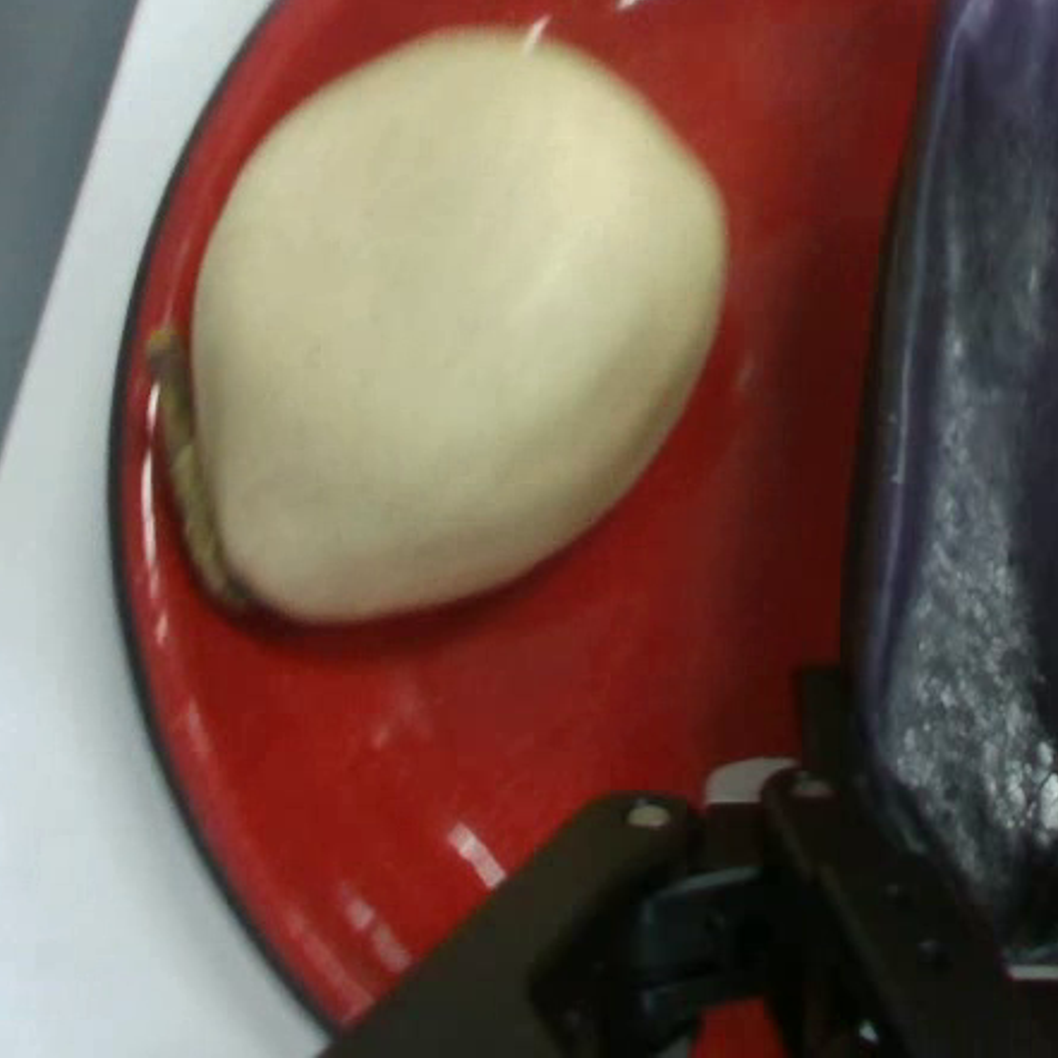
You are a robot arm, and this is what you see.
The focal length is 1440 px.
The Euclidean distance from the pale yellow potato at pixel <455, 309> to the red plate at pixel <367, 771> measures 8.2 cm.
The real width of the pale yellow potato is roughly 7.8 cm.
